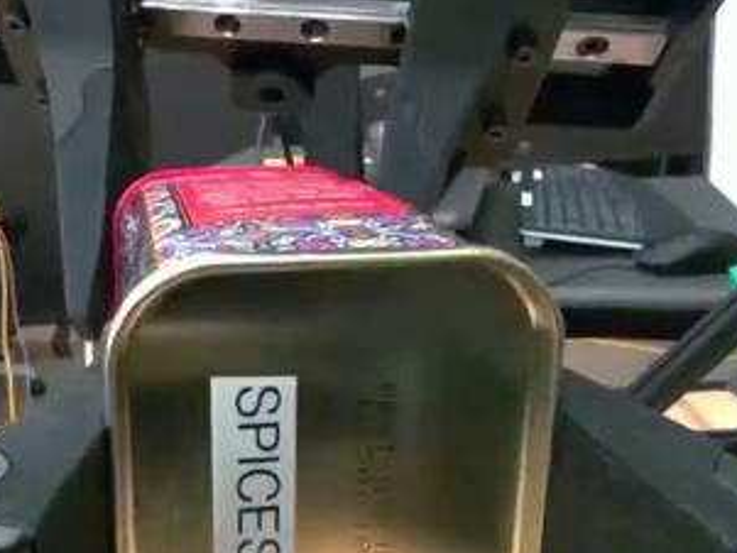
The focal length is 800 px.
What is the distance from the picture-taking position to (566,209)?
3.643 feet

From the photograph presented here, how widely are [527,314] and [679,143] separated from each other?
3.506 metres

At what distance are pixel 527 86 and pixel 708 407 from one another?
0.642 meters

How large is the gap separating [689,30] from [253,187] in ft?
0.374

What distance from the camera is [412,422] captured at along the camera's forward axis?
8.4cm

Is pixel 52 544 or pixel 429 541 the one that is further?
pixel 429 541

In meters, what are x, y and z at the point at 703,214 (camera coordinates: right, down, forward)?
(0.430, -0.083, 1.125)

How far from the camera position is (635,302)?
87.9 cm

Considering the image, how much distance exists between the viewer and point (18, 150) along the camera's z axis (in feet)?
8.627

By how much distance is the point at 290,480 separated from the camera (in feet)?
0.268

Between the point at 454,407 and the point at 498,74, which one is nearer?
the point at 454,407

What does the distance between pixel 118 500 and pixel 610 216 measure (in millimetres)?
1065

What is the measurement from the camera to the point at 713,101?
130.25 inches

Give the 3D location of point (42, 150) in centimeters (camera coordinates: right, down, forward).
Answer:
(-114.1, -44.2, 262.2)

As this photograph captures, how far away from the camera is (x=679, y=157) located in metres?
3.361

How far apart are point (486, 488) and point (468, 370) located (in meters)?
0.013

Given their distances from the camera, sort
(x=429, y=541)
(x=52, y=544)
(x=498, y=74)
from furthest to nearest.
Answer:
(x=498, y=74) > (x=429, y=541) > (x=52, y=544)

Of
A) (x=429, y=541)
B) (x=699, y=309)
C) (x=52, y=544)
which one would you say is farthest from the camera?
(x=699, y=309)

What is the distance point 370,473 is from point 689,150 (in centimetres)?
352.9

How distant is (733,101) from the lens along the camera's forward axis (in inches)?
127.05

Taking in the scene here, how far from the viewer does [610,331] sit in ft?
2.927

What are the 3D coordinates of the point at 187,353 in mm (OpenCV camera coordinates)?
(-18, 8, 77)

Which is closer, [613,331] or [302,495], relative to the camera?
[302,495]
